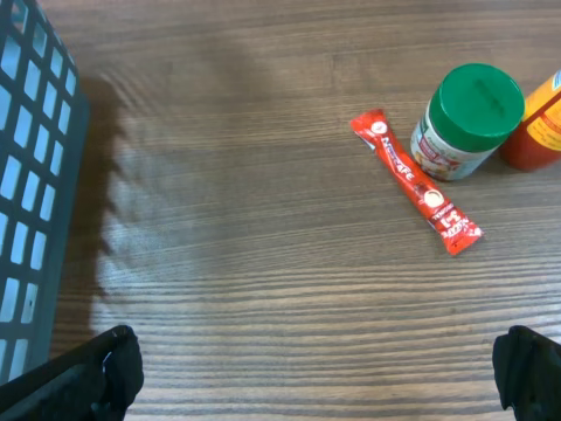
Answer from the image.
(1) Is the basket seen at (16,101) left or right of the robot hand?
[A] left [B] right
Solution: [A] left
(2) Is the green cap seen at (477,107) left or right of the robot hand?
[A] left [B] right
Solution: [B] right
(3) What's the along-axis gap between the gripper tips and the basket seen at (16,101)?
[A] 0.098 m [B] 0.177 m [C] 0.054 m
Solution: [B] 0.177 m
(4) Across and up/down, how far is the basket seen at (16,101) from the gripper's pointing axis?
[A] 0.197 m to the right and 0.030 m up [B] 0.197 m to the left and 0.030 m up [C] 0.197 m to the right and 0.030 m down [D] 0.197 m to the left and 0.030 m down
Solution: [B] 0.197 m to the left and 0.030 m up
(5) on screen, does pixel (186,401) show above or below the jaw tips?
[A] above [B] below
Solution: [B] below
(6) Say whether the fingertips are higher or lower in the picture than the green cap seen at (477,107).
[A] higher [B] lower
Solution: [B] lower
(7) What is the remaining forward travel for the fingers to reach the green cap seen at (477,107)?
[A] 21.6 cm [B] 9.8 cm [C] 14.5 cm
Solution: [A] 21.6 cm
